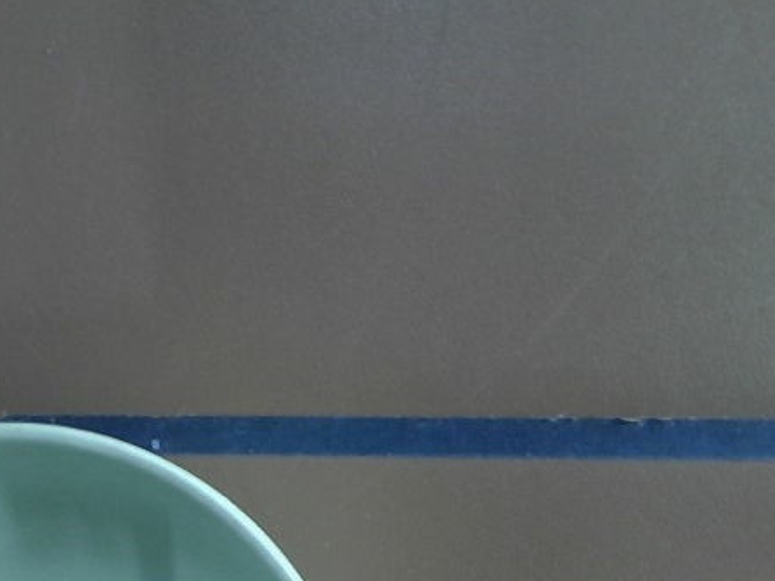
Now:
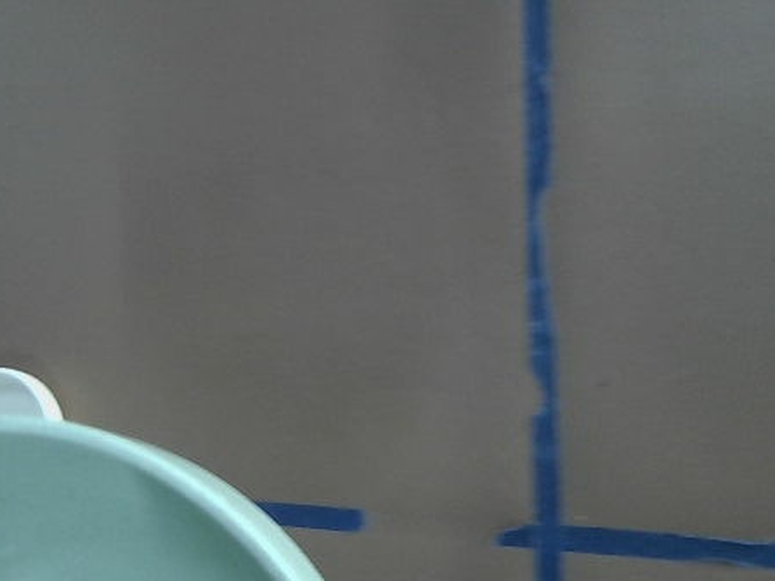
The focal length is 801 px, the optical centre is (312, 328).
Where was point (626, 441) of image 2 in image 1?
out of view
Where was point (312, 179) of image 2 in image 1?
out of view
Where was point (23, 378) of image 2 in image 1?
out of view
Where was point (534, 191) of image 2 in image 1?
out of view
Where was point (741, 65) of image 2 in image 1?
out of view
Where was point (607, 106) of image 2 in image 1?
out of view
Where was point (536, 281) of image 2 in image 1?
out of view
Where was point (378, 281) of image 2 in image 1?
out of view
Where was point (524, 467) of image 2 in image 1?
out of view
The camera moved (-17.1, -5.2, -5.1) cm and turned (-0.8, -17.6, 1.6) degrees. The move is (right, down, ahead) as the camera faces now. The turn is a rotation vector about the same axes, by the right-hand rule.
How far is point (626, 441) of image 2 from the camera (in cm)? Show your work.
Match in image 1: out of view, so can't triangulate
Estimated depth ≈ 29.5 cm
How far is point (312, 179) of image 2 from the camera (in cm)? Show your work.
Match in image 1: out of view, so can't triangulate
Estimated depth ≈ 34.8 cm
